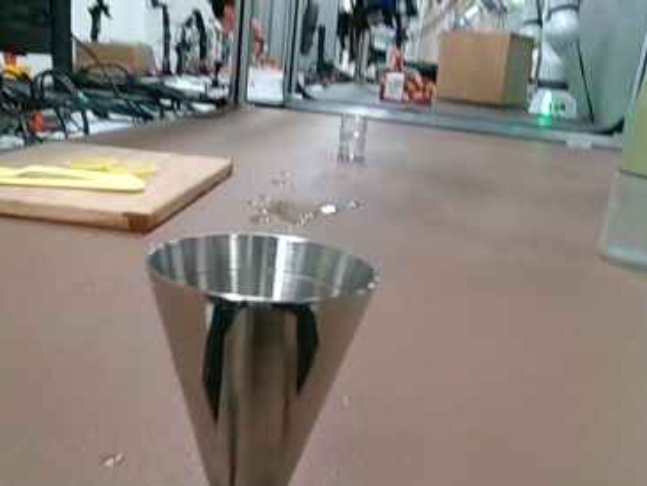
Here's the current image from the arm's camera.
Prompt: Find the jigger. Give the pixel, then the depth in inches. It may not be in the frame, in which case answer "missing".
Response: (258, 318), 4.9 inches

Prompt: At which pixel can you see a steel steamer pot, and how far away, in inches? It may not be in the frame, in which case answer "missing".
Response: missing

